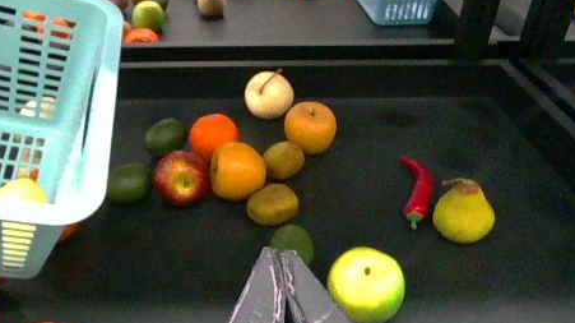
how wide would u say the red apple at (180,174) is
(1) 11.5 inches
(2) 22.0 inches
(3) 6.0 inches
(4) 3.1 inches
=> 4
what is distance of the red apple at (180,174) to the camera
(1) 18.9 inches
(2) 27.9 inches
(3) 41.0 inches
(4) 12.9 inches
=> 2
